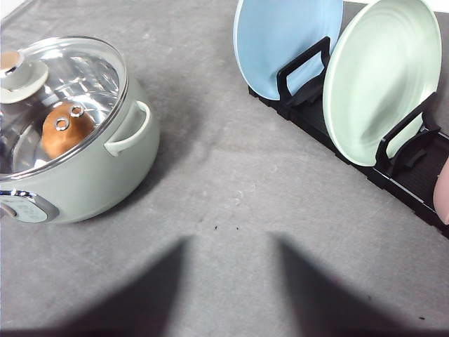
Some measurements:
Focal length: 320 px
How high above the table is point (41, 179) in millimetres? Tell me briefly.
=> It's 122mm up.
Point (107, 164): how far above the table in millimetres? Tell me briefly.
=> It's 95mm up.
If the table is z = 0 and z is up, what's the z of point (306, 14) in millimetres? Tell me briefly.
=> Its height is 102mm.
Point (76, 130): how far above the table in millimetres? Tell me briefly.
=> Its height is 92mm.
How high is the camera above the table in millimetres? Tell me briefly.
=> It's 390mm up.
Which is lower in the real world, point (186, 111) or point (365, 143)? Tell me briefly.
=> It's point (186, 111).
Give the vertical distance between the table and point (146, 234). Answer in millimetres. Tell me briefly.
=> Its height is 0mm.
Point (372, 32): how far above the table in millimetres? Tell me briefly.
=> It's 146mm up.
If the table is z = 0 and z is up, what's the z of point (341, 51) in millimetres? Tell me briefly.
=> Its height is 162mm.
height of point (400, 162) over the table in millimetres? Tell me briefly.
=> Its height is 19mm.
